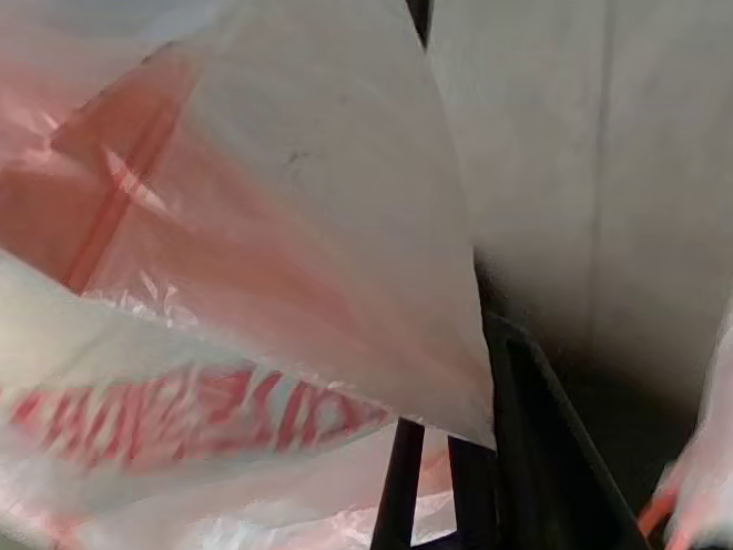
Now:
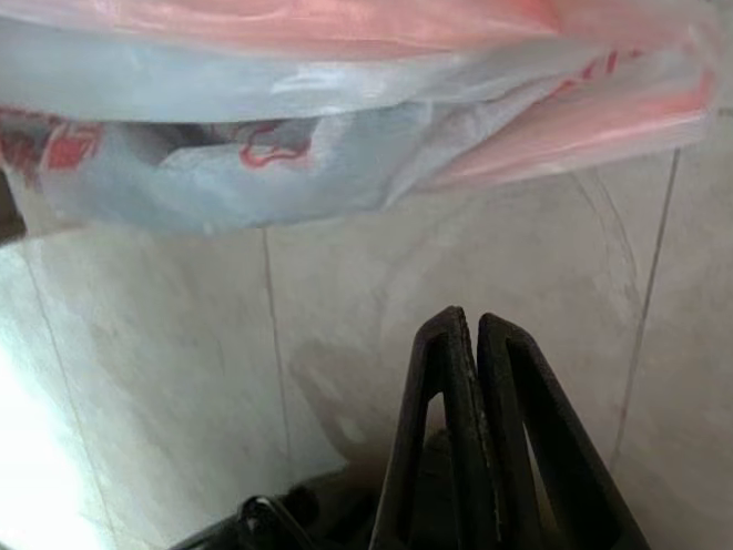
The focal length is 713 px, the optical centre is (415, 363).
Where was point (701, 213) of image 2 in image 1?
[648, 2]
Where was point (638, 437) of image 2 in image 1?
[616, 248]
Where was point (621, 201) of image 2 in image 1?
[558, 4]
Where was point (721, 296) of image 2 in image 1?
[682, 91]
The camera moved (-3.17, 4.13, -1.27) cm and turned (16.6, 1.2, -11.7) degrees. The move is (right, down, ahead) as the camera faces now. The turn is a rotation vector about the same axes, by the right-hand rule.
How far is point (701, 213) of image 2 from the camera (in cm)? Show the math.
Match in image 1: (648, 2)
Lens distortion: small
Without the rotation = (648, 2) rotated by (-16.6, -1.2, 11.7) degrees = (655, 281)
Parallax in y = 281 - 213 = 68 px
Pixels from centre = 281 - 363 = -82 px
Depth = (focal length * move down - pixels from centre * move ahead) / parallax = (713 * 4.13 - (-82) * (-1.27)) / 68 = (2944.69 - 104.14) / 68 = 2840.55 / 68 = 41.8 cm
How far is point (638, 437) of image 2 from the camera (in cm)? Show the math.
Match in image 1: (616, 248)
Lens distortion: small
Without the rotation = (616, 248) rotated by (-16.6, -1.2, 11.7) degrees = (599, 496)
Parallax in y = 496 - 437 = 59 px
Pixels from centre = 496 - 363 = 133 px
Depth = (focal length * move down - pixels from centre * move ahead) / parallax = (713 * 4.13 - 133 * (-1.27)) / 59 = (2944.69 - (-168.91)) / 59 = 3113.6 / 59 = 52.8 cm
